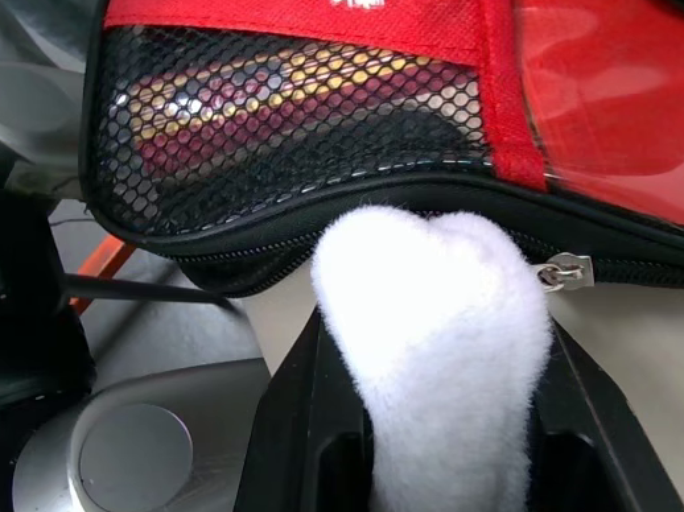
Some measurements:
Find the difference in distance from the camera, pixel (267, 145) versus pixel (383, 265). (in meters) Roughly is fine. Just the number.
0.06
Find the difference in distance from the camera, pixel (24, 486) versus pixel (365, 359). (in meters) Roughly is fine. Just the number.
0.19
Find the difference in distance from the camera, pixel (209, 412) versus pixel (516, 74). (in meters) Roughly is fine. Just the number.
0.19
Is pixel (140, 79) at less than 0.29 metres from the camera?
Yes.
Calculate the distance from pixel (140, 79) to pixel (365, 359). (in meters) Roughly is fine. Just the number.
0.12
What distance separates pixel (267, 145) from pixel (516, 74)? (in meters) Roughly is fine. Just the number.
0.06
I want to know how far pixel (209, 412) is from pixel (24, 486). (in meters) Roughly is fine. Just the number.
0.09
